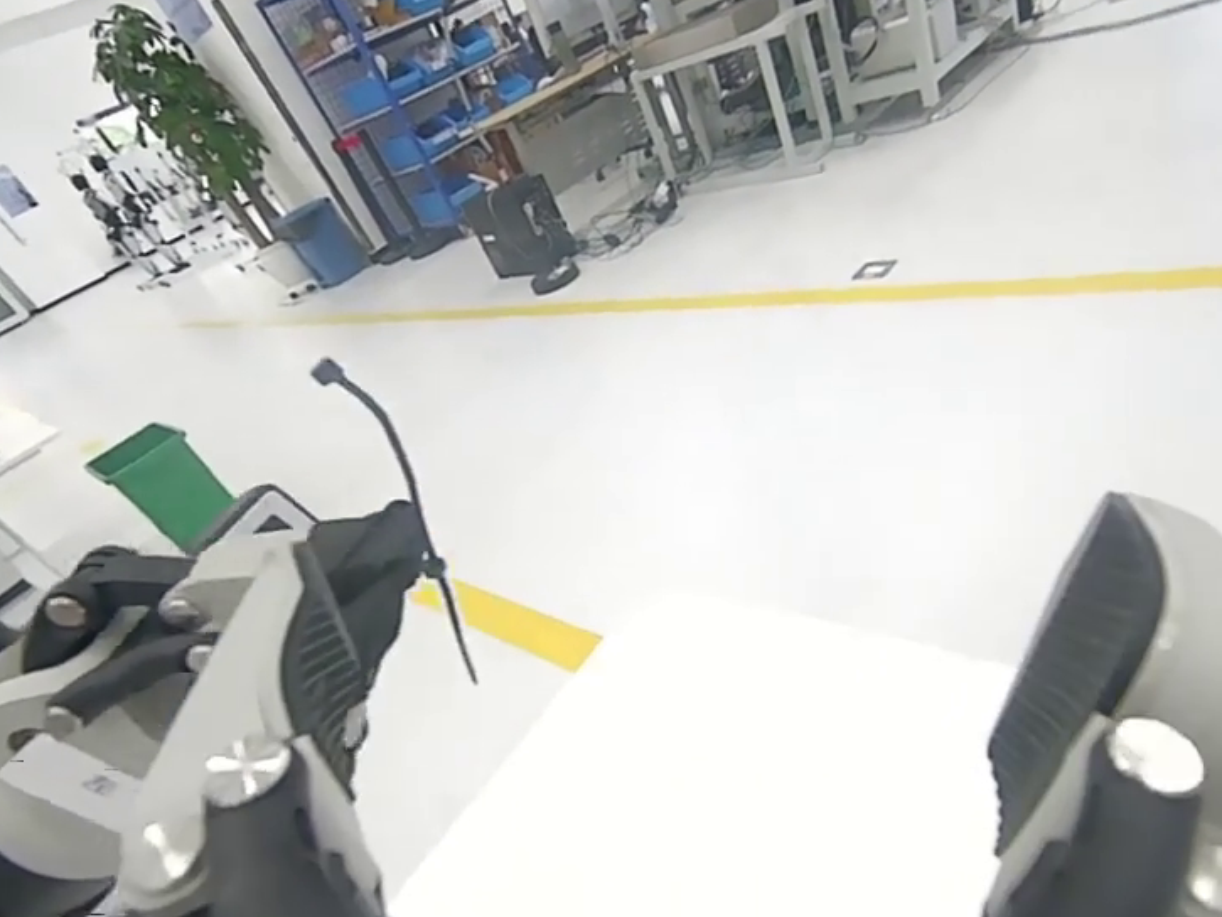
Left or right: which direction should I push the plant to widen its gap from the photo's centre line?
left
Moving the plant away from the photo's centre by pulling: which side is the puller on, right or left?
left
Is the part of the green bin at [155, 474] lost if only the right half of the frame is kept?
yes
